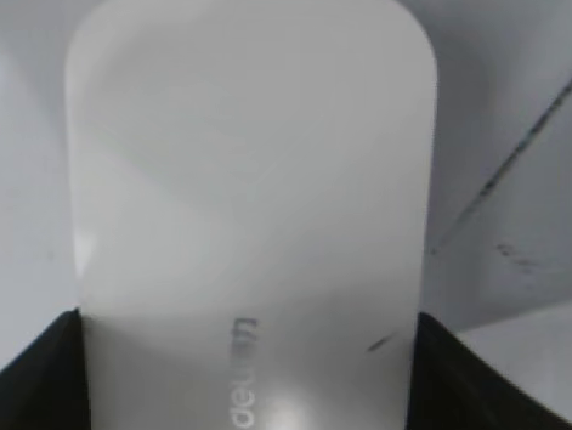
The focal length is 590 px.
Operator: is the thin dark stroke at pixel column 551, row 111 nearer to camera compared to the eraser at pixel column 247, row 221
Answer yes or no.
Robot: no
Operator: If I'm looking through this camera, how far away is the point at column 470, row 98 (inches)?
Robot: Somewhere near 5.2 inches.
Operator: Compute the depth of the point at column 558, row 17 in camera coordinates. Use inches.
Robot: The point at column 558, row 17 sits about 4.9 inches away.
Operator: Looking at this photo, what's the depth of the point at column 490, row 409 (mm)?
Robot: It's about 83 millimetres away.
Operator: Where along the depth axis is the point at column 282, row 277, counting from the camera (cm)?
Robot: Estimated at 10.1 centimetres.
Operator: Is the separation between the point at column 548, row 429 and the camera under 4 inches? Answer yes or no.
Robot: yes
